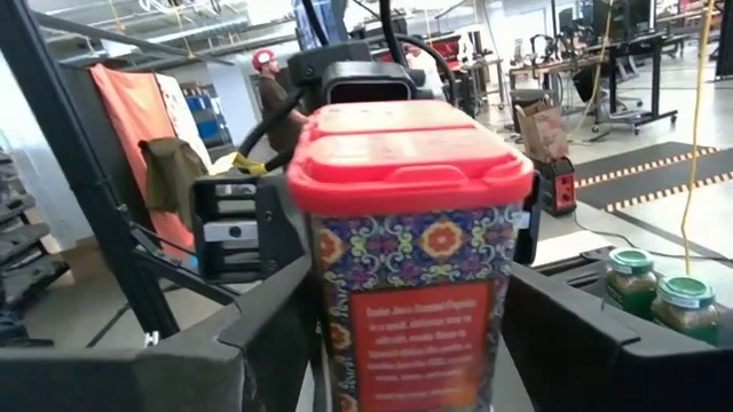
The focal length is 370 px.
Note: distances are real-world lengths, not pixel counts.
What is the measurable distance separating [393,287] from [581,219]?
2.700 metres

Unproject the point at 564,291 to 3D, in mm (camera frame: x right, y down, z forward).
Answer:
(42, 18, 80)

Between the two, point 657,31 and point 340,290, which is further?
point 657,31

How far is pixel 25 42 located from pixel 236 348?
0.529 m

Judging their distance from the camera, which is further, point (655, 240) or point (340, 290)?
point (655, 240)

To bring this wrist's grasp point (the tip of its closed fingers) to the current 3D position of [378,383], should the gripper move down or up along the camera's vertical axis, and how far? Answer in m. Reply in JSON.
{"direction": "down", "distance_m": 0.022}

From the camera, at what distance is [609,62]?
381.9cm

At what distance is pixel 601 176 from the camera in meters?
2.960

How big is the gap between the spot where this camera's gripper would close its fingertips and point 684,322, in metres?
0.415

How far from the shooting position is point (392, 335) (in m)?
0.080

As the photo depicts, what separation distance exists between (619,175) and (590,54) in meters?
1.694

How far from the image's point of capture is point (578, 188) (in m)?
2.851

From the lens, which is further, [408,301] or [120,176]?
[120,176]

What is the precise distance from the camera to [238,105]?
4470 millimetres

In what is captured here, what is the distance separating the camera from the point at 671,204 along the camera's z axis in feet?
7.696

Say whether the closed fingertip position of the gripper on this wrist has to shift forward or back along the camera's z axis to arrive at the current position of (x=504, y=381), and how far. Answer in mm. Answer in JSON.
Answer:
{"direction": "forward", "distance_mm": 346}

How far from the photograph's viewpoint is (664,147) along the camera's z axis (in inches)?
128.69

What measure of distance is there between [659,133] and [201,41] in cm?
510.7

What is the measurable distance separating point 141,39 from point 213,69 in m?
0.886

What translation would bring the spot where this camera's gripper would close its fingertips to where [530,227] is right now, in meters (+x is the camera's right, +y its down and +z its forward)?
(0.078, -0.008, 0.095)

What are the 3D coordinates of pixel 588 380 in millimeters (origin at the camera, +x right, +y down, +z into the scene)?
(39, 31, 67)

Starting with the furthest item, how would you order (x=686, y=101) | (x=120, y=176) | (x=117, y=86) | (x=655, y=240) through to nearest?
1. (x=686, y=101)
2. (x=117, y=86)
3. (x=120, y=176)
4. (x=655, y=240)

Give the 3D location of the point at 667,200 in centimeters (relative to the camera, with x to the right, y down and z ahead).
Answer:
(192.6, -5.0, 238.9)

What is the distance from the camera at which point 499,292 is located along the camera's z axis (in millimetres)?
78

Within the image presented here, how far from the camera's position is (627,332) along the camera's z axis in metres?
0.063

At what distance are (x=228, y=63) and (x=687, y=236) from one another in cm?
454.9

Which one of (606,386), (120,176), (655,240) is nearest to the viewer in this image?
(606,386)
